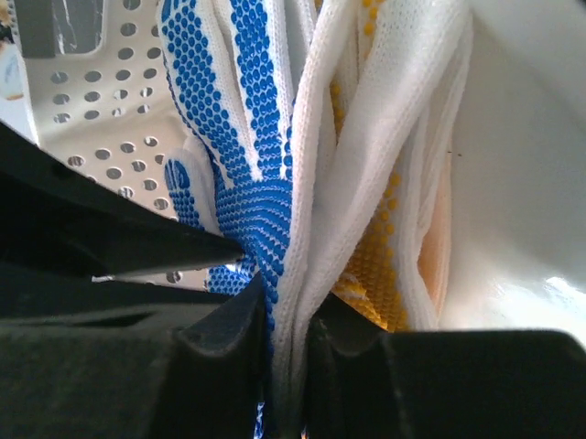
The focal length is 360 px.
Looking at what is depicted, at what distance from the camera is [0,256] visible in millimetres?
129

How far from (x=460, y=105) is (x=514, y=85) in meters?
0.017

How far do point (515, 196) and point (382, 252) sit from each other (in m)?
0.045

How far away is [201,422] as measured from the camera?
4.6 cm

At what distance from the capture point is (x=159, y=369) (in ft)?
0.103

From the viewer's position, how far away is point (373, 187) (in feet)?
0.286

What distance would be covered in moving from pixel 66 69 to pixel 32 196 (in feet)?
0.303

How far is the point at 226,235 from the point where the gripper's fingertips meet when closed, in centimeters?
3.3

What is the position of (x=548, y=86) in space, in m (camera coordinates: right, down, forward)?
(0.067, -0.036, 0.093)

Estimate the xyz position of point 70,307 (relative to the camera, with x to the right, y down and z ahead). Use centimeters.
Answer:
(-6.7, 2.5, 10.7)

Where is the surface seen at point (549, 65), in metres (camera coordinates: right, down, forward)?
(0.066, -0.041, 0.091)

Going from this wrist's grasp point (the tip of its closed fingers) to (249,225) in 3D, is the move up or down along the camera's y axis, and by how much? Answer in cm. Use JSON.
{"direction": "up", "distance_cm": 1.9}

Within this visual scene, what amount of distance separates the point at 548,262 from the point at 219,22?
133 mm

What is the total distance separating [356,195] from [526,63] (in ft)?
0.195

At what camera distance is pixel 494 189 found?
0.371 feet

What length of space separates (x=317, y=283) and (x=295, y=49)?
65 millimetres

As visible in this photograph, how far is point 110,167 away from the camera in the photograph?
0.216 metres

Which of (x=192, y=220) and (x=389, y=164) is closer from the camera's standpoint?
(x=389, y=164)

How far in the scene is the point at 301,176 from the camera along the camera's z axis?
90mm

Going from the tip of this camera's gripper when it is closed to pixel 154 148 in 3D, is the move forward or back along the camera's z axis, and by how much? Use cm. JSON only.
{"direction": "forward", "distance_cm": 7.6}

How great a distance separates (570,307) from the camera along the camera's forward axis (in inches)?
4.32

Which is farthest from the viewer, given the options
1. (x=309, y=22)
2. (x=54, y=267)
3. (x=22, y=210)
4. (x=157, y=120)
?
(x=157, y=120)

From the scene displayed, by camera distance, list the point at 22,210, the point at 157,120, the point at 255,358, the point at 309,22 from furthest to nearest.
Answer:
the point at 157,120 → the point at 22,210 → the point at 309,22 → the point at 255,358

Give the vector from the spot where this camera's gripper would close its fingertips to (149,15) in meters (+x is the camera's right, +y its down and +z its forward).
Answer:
(-0.067, -0.120, 0.023)

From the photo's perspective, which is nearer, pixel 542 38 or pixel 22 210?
pixel 542 38

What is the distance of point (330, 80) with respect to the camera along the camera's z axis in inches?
3.57

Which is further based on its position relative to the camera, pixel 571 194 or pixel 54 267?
pixel 54 267
